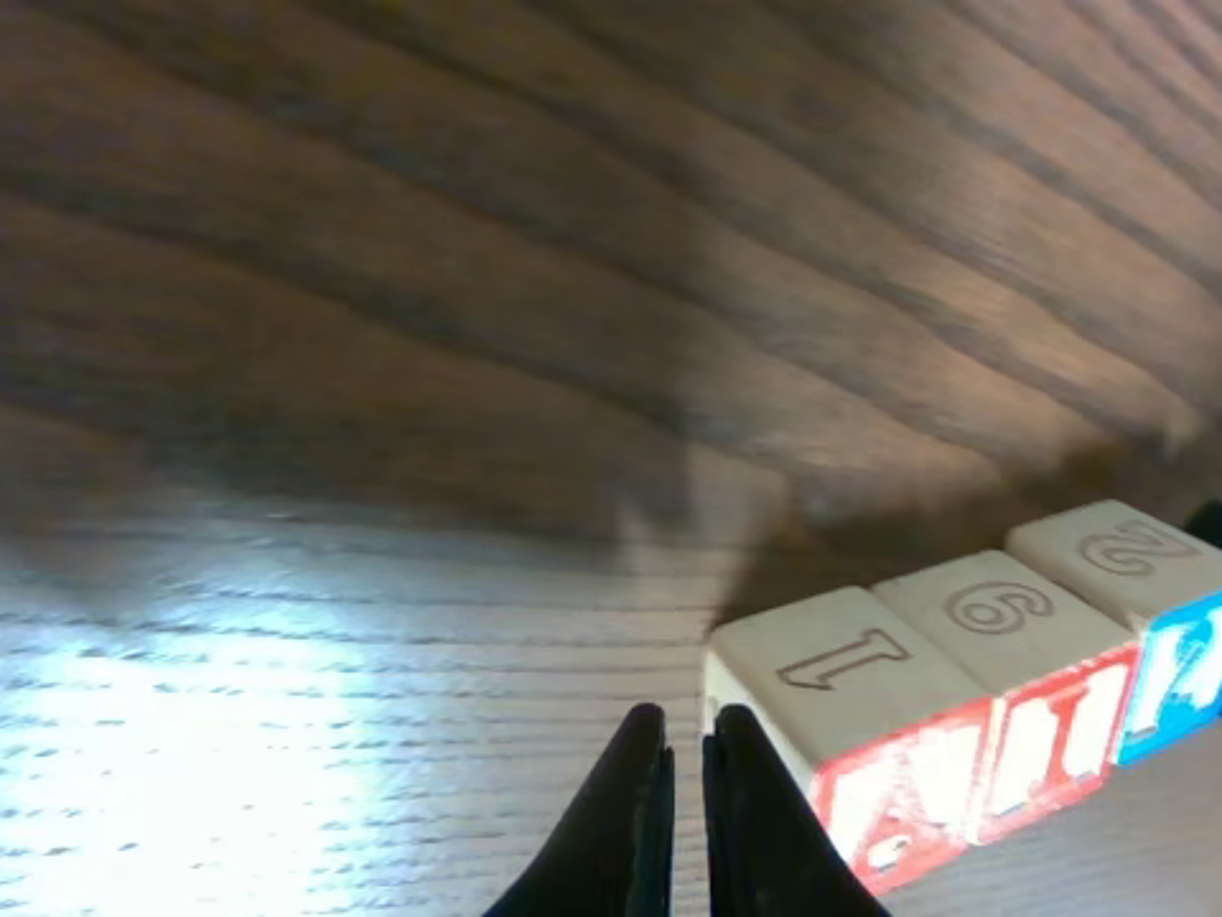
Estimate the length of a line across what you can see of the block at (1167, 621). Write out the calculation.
True span: about 4.1 cm
Edges: (1106, 502), (1217, 717)
Span in pixels = sqrt((1217 - 1106)^2 + (717 - 502)^2) = 242 px
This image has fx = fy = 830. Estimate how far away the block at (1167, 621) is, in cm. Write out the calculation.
Depth = focal length * true span / span in pixels = 830 * 4.1 / 242 = 14.1 cm
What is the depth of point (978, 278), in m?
0.122
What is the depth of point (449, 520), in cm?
9.9
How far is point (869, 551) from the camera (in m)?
0.134
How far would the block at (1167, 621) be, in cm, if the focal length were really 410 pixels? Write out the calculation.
Depth = focal length * true span / span in pixels = 410 * 4.1 / 242 = 6.9 cm
